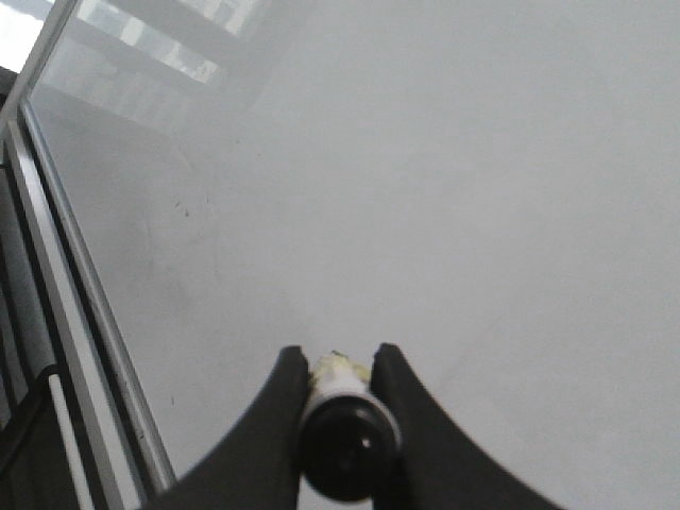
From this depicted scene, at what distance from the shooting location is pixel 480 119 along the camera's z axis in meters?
0.271

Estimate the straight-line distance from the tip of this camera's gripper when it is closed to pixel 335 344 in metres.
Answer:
0.185

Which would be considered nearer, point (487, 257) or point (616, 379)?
point (616, 379)

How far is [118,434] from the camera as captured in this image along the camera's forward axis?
0.420 metres

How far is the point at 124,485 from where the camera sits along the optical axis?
1.292 feet

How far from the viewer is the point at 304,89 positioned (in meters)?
0.361

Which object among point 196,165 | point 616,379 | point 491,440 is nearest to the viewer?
point 616,379

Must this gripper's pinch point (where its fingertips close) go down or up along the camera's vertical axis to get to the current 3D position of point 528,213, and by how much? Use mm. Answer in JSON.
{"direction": "up", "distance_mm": 46}

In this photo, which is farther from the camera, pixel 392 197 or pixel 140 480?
pixel 140 480

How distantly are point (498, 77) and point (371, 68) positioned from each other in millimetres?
88

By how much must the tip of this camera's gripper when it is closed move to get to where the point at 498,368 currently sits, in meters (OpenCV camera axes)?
(0.070, 0.025, 0.122)

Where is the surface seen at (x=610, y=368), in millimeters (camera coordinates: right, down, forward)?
(107, 50, 212)

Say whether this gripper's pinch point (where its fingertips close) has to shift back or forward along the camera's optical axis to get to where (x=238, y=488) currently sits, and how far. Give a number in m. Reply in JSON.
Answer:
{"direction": "back", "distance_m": 0.053}

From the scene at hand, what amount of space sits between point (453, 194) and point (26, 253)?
54.1cm

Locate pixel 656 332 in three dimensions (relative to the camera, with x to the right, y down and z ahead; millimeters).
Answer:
(122, 34, 205)

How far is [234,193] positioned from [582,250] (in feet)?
0.810

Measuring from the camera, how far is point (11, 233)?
0.645 metres

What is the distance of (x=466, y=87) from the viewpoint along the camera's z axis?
0.280 m

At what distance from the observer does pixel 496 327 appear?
0.801 ft

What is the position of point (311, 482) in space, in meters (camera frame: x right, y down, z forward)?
(-0.005, 0.035, 0.078)

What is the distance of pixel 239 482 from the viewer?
0.216 feet

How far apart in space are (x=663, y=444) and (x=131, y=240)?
416mm

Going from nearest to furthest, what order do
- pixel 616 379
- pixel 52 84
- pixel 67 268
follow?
pixel 616 379 → pixel 67 268 → pixel 52 84

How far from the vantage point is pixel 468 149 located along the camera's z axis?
0.893 feet

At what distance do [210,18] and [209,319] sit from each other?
26.4 cm

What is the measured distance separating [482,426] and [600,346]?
63mm
